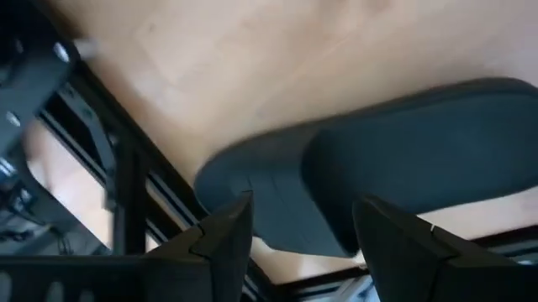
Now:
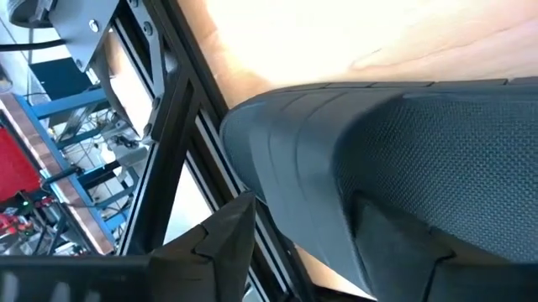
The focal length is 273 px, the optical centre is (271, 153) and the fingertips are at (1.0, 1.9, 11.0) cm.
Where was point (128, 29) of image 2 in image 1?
[58, 117]
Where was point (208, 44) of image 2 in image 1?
[143, 118]
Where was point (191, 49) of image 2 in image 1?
[130, 124]
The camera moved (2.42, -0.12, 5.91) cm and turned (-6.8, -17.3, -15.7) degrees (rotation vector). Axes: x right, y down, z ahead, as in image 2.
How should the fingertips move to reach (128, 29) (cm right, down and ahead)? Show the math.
Match in image 1: (58, 117)
Lens distortion: small
With the camera's turn undone = (58, 117) rotated by (6.8, 17.3, 15.7) degrees = (182, 52)
Parallax in x = 182 - 128 = 54 px
Pixels from centre = 182 - 271 = -89 px
Depth = (focal length * move right - pixels from centre * move ahead) / parallax = (273 * 2.42 - (-89) * 5.91) / 54 = (660.66 - (-525.99)) / 54 = 1186.65 / 54 = 22.0 cm
Right of the camera ~ -11.7 cm
Down from the camera ~ -10.1 cm
From the fingertips = (right, down, depth) - fingertips = (-11.7, -10.1, 22.0) - (1.0, 1.9, 11.0) = (-12.7, -12.0, 11.0) cm
Between the fingers? no
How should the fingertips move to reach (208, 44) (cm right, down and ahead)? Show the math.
Match in image 1: (143, 118)
Lens distortion: small
With the camera's turn undone = (143, 118) rotated by (6.8, 17.3, 15.7) degrees = (248, 68)
Parallax in x = 248 - 208 = 40 px
Pixels from centre = 248 - 271 = -23 px
Depth = (focal length * move right - pixels from centre * move ahead) / parallax = (273 * 2.42 - (-23) * 5.91) / 40 = (660.66 - (-135.93)) / 40 = 796.59 / 40 = 19.9 cm
Right of the camera ~ -4.6 cm
Down from the camera ~ -8.1 cm
From the fingertips = (right, down, depth) - fingertips = (-4.6, -8.1, 19.9) - (1.0, 1.9, 11.0) = (-5.6, -10.0, 8.9) cm
Between the fingers? no
